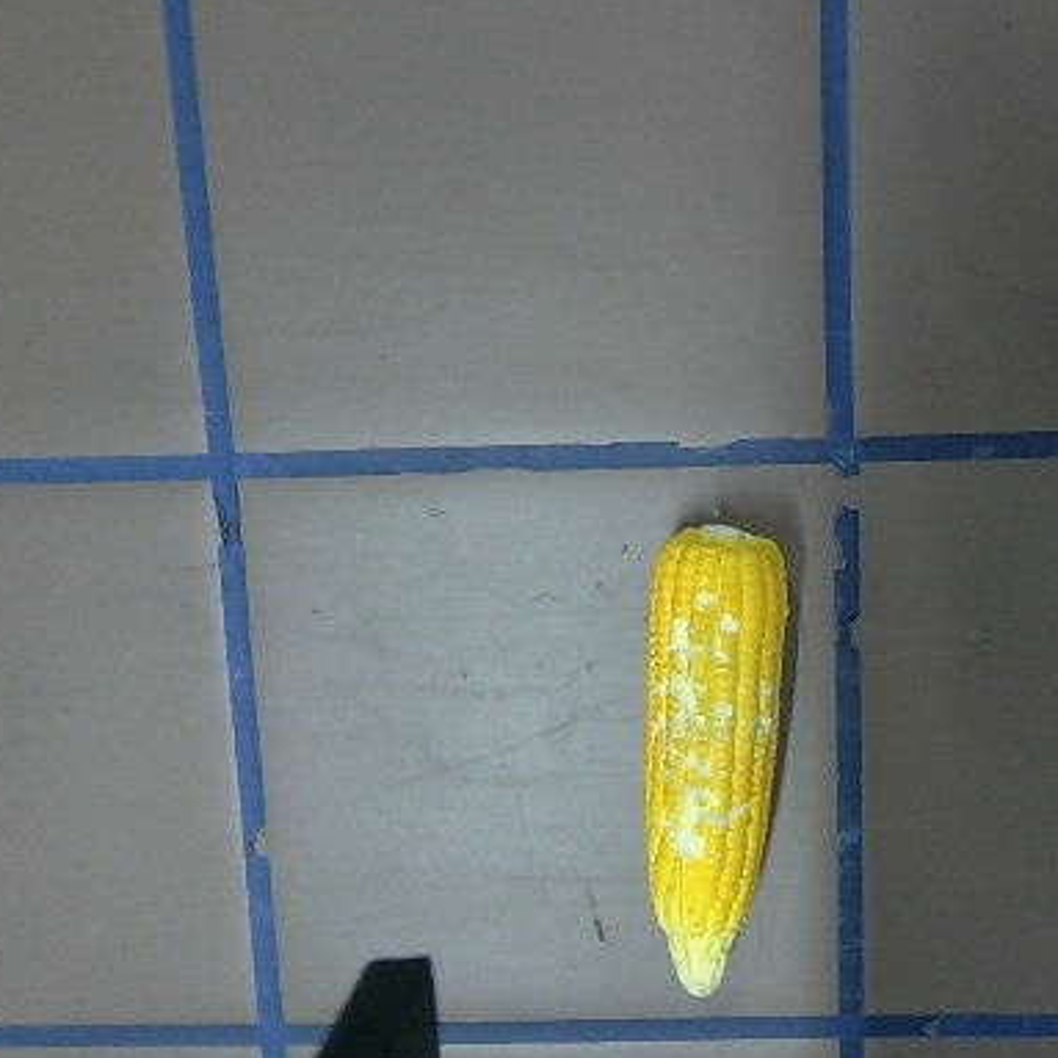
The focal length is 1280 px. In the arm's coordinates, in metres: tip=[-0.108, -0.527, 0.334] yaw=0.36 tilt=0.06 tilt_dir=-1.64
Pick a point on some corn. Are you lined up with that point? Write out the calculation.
Corn: at (719, 609)
Going straight down, the gripper lands at: (771, 552)
Offset right in the picture ≈ -0.019 m
Offset up in the picture ≈ -0.016 m
Picture right, in the arm's axes = (cos(yaw), sin(yaw)) = (cos(0.36), sin(0.36)) = (0.936, 0.352)
Picture up, in the arm's axes = (-sin(yaw), cos(yaw)) = (-0.352, 0.936)
Move = offset right × picture right + offset up × picture up = -0.019 × (0.936, 0.352) + (-0.016) × (-0.352, 0.936) = (-0.012, -0.022) m
New position = tip + move = (-0.108, -0.527) + (-0.012, -0.022) = (-0.120, -0.549) m
Length of the move = √((-0.012)² + (-0.022)²) = 0.025 m
Lined up (within 0.02 m)? 0.025 ≥ 0.02, so no
